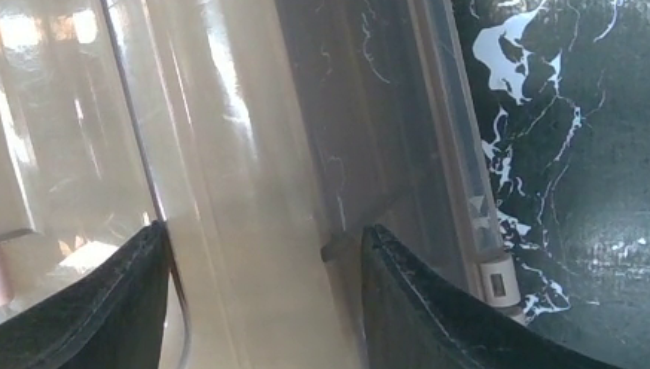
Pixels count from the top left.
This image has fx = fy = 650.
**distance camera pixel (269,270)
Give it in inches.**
About 5.6 inches.

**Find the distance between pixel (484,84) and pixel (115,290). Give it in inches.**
About 10.1 inches.

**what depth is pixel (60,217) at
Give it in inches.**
About 6.5 inches.

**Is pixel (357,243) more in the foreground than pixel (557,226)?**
Yes.

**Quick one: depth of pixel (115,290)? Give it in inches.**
About 3.9 inches.

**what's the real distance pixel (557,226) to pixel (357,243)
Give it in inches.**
About 8.1 inches.

